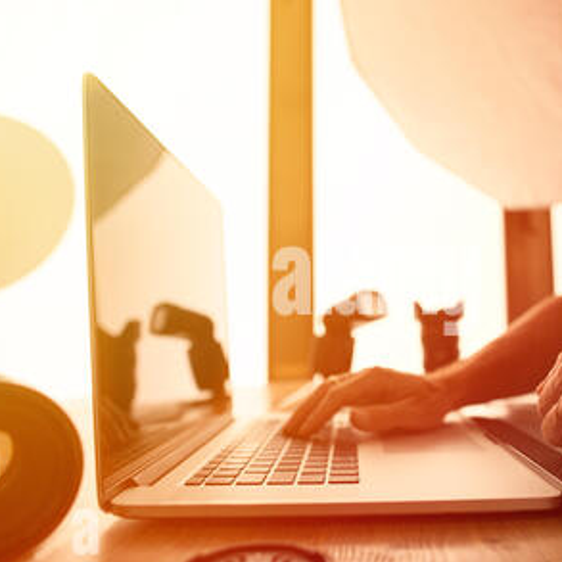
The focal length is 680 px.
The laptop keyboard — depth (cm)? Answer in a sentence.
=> From where the picture was taken, the laptop keyboard is about 44.7 cm away.
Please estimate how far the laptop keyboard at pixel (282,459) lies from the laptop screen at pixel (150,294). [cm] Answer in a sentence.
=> A straight line from the laptop keyboard at pixel (282,459) to the laptop screen at pixel (150,294) would be 13.8 cm long.
